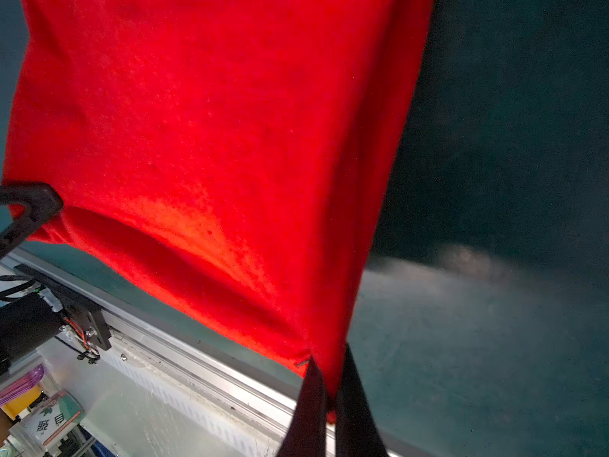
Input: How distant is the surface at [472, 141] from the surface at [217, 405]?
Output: 30.2 cm
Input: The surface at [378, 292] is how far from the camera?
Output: 13.0 cm
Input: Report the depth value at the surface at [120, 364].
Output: 36.3 cm
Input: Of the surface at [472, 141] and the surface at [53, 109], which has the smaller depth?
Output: The surface at [472, 141]
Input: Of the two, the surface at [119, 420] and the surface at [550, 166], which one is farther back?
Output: The surface at [119, 420]
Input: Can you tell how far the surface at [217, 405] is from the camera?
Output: 26.8 cm
